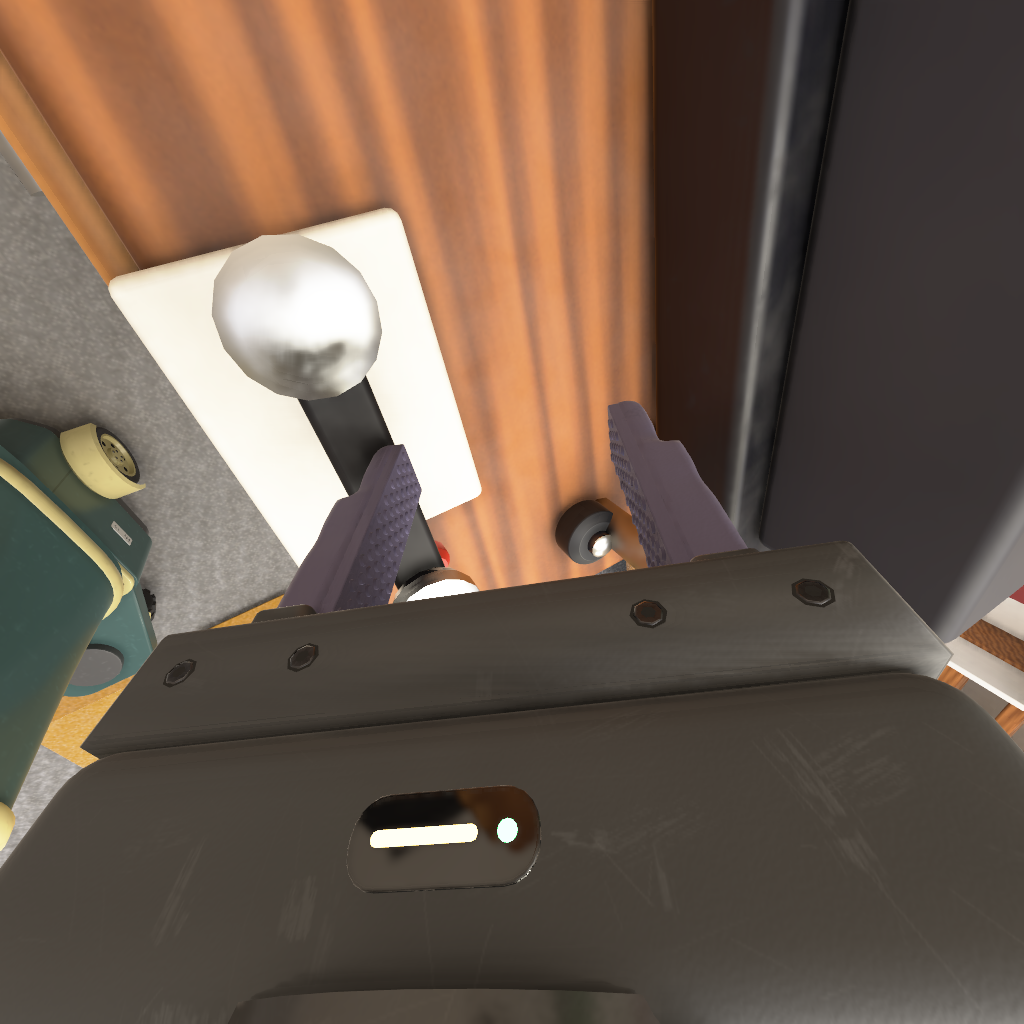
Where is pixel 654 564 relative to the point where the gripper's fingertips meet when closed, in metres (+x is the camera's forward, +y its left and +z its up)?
(-0.050, -0.034, -0.033)

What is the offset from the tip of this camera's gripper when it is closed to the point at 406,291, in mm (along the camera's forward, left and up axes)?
(59, 49, 84)

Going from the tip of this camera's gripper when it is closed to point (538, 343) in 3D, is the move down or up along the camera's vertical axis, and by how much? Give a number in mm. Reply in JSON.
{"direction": "up", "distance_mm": 81}

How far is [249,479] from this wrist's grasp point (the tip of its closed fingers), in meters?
0.145

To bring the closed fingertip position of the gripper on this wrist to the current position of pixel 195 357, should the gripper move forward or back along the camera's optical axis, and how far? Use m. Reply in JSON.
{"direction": "forward", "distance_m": 0.035}

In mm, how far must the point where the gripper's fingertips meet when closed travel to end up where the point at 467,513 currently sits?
155

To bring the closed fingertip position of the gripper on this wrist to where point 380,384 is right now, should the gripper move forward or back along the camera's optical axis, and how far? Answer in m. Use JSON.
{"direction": "forward", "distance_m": 0.073}

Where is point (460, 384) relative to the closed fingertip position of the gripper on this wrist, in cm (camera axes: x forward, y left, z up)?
(10.5, 2.9, 5.3)

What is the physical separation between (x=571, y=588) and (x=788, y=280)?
9.59 inches

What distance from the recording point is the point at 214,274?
17.6 centimetres

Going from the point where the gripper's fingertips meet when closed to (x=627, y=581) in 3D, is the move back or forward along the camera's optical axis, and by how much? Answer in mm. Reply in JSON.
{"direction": "back", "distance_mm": 87}

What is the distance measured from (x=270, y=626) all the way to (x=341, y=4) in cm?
23.1

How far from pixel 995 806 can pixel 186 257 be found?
10.16 inches

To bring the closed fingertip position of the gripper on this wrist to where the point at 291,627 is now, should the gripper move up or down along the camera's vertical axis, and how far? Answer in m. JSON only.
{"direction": "down", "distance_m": 0.040}

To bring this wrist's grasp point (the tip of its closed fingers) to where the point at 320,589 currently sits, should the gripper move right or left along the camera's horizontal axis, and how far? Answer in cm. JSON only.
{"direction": "left", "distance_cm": 4.1}

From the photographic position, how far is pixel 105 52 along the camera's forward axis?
14.7 cm

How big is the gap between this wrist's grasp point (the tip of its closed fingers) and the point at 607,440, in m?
0.193

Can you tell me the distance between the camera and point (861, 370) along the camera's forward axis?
215mm

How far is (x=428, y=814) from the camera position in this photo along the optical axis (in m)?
0.044

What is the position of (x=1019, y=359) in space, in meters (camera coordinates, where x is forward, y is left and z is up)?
(0.165, -0.191, 0.057)
